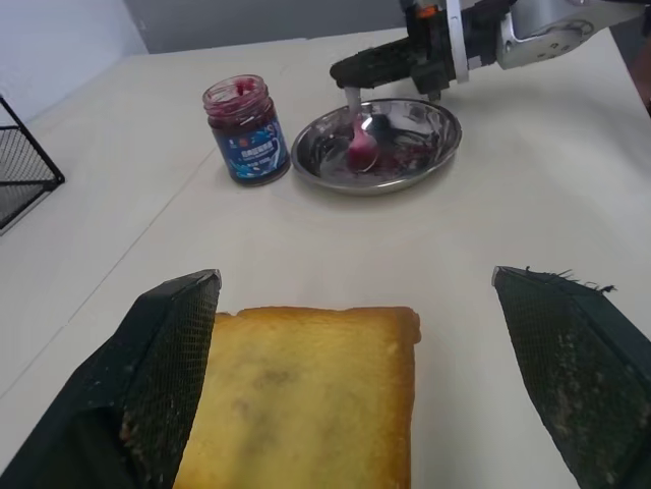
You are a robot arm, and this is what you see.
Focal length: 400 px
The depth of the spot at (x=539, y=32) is 28.5 cm.
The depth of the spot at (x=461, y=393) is 19.4 cm.
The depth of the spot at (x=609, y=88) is 35.8 cm.
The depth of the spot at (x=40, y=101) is 64.7 cm.
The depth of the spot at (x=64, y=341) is 27.0 cm.
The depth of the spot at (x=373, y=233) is 28.5 cm.
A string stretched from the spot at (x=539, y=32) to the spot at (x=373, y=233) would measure 18.7 cm.
